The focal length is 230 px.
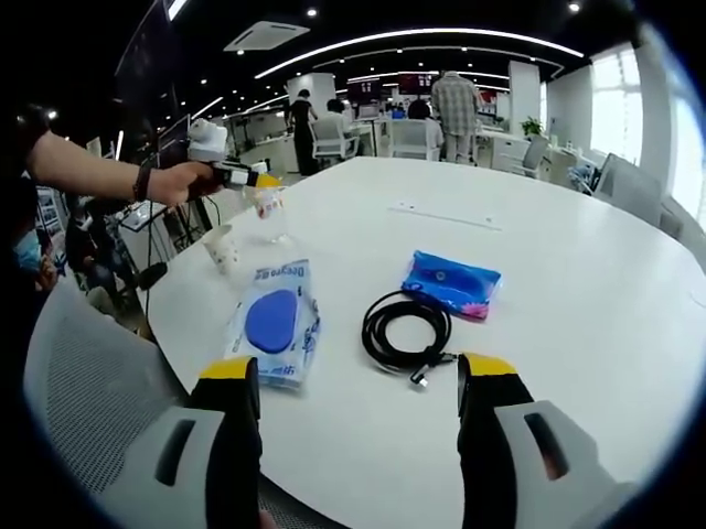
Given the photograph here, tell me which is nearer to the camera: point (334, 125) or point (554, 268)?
point (554, 268)

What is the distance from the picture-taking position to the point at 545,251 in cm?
35.8

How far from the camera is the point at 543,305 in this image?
25.8cm

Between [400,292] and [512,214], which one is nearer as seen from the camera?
[400,292]

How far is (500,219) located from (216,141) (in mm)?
609

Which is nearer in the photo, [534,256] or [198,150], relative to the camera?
[198,150]

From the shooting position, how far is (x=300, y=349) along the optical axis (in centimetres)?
25.5

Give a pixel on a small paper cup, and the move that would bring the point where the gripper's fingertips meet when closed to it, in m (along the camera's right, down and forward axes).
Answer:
[221, 249], offset (-0.262, -0.077, 0.254)

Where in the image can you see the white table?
(574, 276)

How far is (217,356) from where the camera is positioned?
25.5 cm

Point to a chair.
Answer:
[94,374]

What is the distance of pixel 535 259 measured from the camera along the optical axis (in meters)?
0.34

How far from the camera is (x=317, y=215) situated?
577mm

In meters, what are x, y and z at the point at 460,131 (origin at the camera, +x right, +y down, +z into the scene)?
(1.120, -1.389, 2.044)

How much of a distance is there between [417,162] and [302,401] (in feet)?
3.37

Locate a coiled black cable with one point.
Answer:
(407,330)

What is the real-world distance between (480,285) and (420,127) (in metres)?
2.38

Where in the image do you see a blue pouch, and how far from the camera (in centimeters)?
(452,283), 30.2 centimeters

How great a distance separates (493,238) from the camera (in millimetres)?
413

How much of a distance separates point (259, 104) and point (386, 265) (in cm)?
643.2

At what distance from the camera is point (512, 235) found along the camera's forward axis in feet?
1.37

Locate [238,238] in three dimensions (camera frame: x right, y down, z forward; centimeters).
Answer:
(-29.3, -5.6, 52.9)
